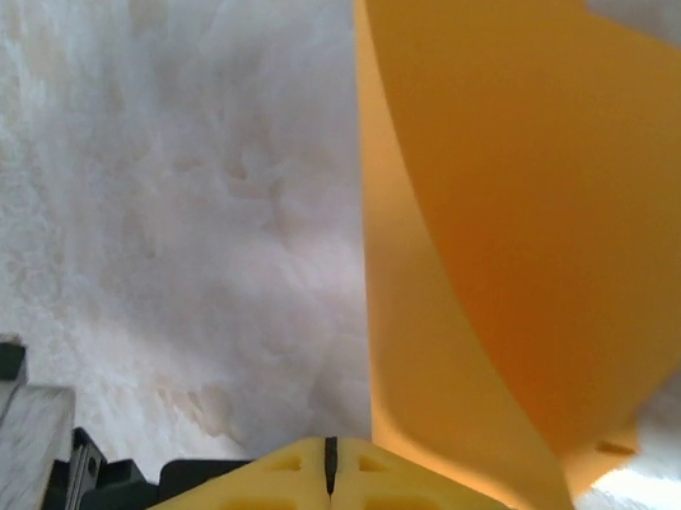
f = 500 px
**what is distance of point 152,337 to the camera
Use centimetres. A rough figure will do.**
25 centimetres.

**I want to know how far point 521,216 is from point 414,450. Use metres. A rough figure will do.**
0.07 metres.

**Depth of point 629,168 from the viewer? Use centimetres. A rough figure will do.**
8 centimetres.

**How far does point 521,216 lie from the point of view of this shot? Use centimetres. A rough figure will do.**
10 centimetres.

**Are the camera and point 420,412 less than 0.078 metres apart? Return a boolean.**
False

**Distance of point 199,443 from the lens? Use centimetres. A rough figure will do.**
23 centimetres.

